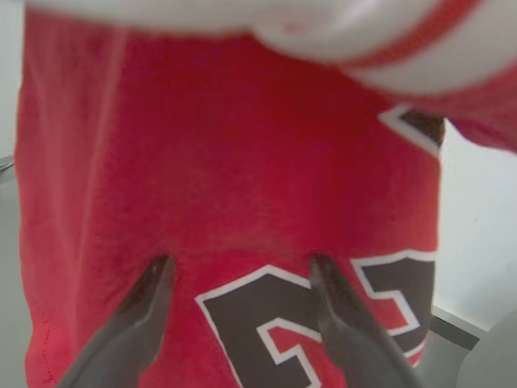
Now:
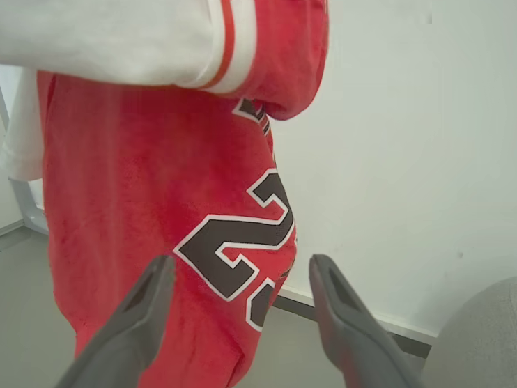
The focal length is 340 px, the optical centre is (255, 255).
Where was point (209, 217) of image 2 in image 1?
moved
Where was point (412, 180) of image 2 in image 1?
[502, 156]
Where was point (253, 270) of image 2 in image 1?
moved
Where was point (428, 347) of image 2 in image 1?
[475, 339]
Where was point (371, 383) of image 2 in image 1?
on the gripper
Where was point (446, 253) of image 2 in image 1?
out of view
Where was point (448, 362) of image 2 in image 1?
[505, 360]
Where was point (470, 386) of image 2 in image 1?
out of view
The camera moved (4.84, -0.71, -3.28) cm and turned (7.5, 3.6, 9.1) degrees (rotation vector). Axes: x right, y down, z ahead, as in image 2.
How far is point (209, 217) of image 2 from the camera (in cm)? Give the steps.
In image 1: it moved, so can't triangulate
Depth by eye ≈ 17.8 cm
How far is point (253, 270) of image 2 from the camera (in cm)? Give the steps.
In image 1: it moved, so can't triangulate
Depth by eye ≈ 19.4 cm
